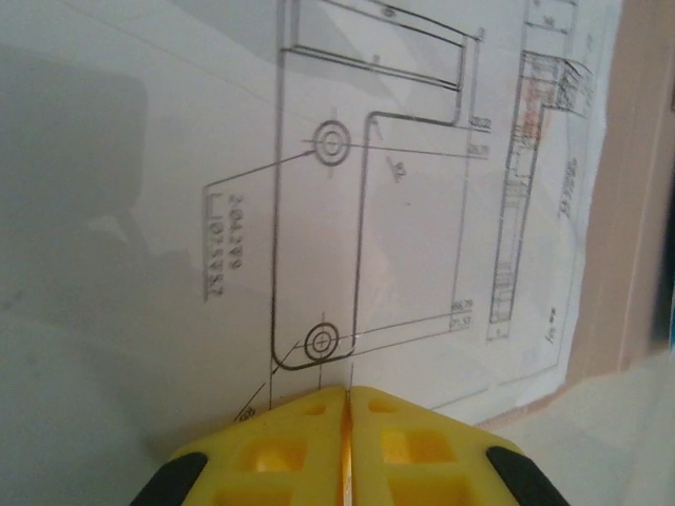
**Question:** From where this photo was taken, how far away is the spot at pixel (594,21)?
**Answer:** 4.8 inches.

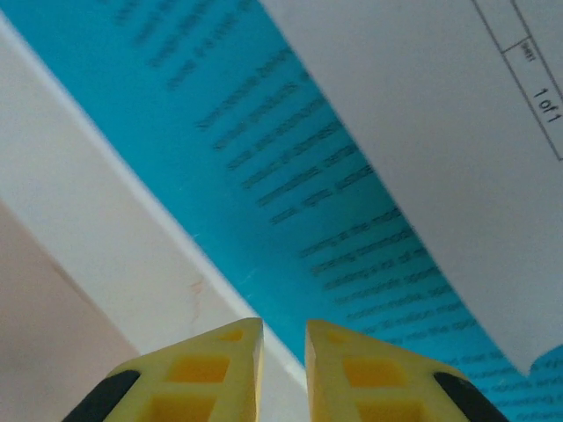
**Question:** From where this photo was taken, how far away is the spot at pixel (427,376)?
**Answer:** 2.5 inches.

